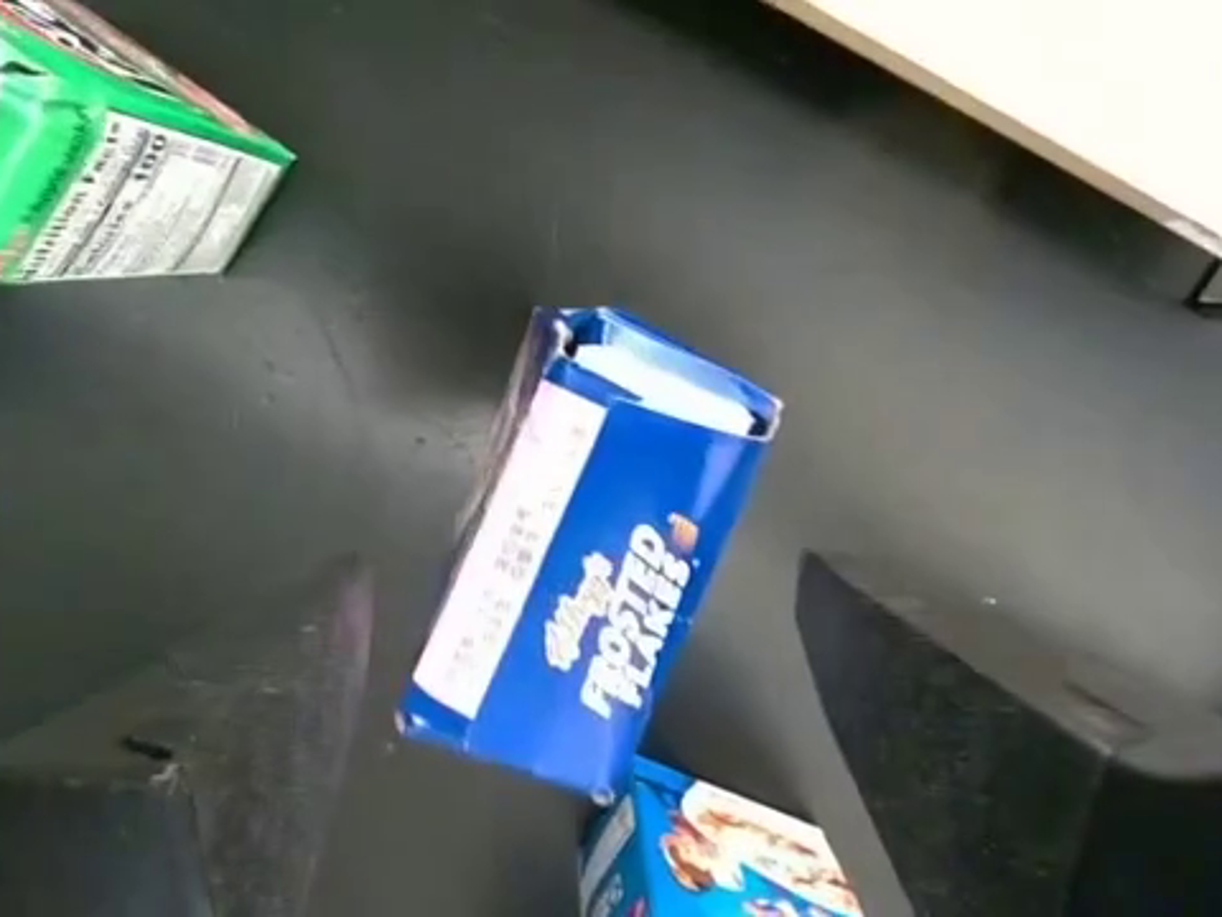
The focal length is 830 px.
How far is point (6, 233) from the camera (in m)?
0.131
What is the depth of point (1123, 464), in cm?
24.7
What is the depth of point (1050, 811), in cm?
6.4
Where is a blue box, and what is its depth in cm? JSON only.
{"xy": [693, 852], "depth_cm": 23.8}
